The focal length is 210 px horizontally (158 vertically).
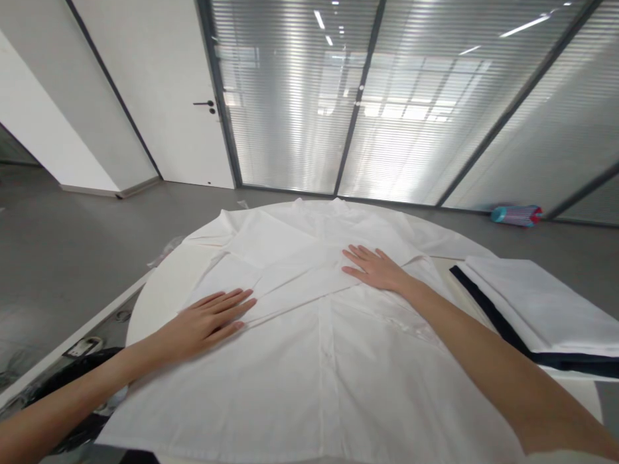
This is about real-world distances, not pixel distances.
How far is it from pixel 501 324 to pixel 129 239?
2247 mm

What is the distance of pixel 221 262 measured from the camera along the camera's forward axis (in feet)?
1.493

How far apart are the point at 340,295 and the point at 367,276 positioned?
0.079 m

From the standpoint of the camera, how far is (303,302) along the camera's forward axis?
15.00 inches

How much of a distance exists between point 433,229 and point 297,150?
3.875m

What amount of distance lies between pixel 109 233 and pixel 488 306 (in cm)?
236.8

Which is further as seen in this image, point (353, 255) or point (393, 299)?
point (353, 255)

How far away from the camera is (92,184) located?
1993mm

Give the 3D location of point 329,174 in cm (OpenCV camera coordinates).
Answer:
(28.9, -110.8, 307.7)

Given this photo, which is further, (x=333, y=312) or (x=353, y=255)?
(x=353, y=255)

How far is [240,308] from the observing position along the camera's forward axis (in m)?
0.354

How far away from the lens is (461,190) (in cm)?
227.1

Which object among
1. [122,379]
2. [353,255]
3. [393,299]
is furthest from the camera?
[353,255]

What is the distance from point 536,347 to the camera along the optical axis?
0.291 m

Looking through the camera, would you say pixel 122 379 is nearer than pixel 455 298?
Yes

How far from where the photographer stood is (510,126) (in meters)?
2.251

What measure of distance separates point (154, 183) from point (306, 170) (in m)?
3.290

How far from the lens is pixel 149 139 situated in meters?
2.033

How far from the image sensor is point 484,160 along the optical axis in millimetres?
2246

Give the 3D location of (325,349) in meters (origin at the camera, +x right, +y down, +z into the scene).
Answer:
(0.024, 0.234, 0.312)

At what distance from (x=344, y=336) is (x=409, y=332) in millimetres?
110

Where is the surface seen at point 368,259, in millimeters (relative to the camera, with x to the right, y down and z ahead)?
(136, 83, 488)

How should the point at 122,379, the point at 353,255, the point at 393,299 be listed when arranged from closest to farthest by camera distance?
the point at 122,379, the point at 393,299, the point at 353,255
